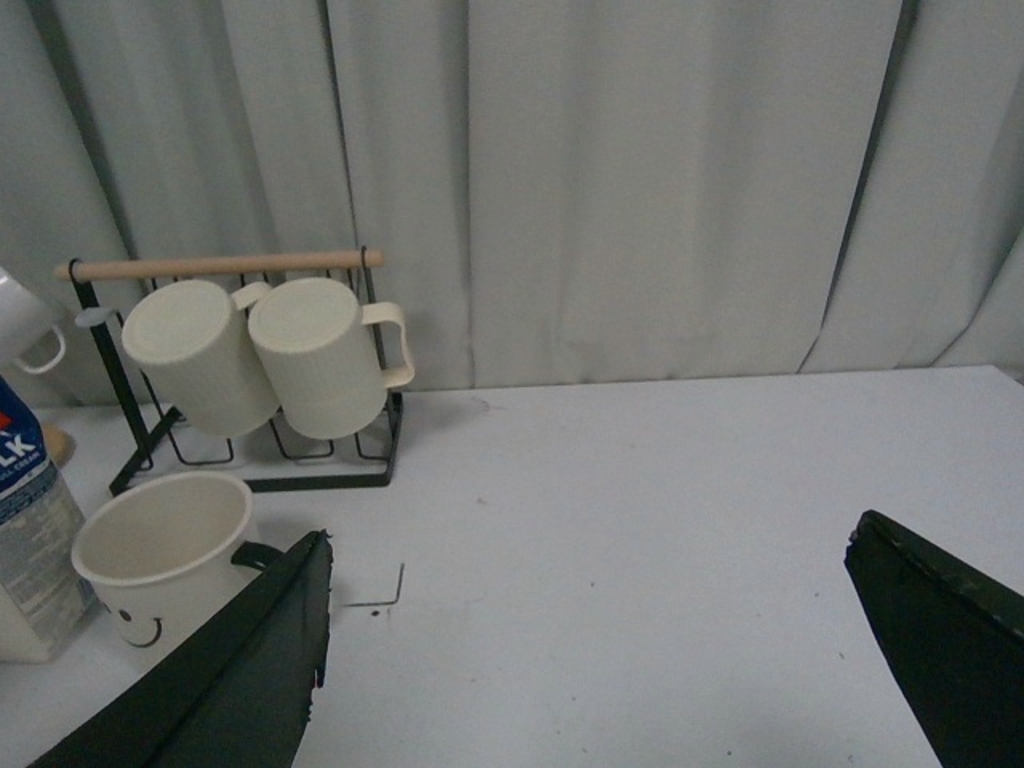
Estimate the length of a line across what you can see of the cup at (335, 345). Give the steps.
True size: about 11.3 cm
Edge pixels: (305, 279), (369, 421)
Apparent size = sqrt((369 - 305)^2 + (421 - 279)^2) = 156 px
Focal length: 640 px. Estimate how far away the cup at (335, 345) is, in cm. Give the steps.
Distance from the camera = focal length * true size / apparent size = 640 * 11.3 / 156 = 46.4 cm
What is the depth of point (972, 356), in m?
0.646
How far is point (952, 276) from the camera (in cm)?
58.6
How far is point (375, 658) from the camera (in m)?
0.378
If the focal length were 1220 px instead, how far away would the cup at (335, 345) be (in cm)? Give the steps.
Distance from the camera = focal length * true size / apparent size = 1220 * 11.3 / 156 = 88.4 cm
